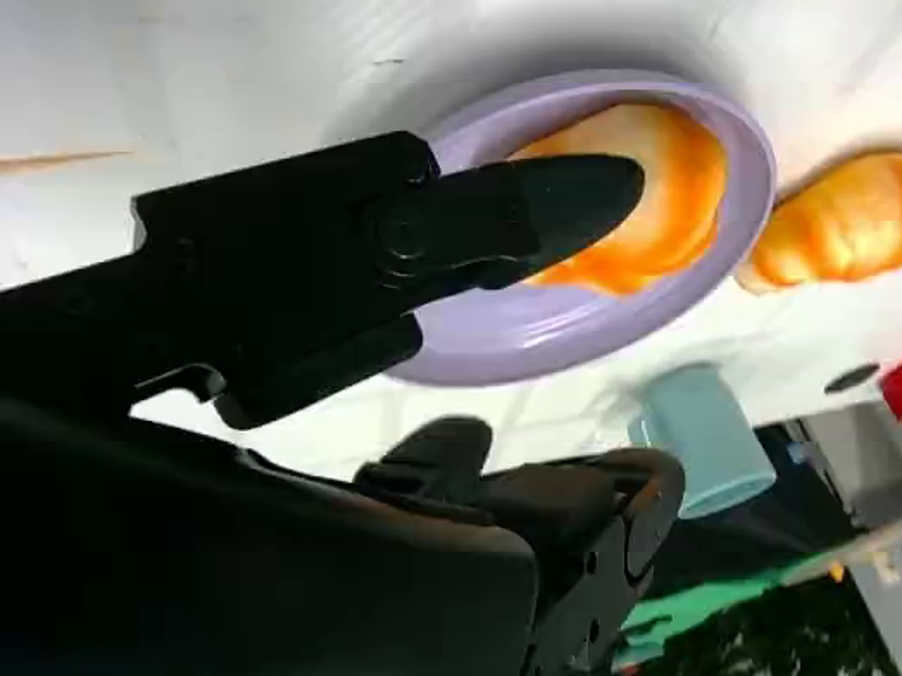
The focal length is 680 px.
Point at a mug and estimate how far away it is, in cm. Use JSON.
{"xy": [692, 419], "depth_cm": 47.9}
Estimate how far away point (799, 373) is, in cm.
59.4
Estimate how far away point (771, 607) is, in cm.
369.4
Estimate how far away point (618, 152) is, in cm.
23.2
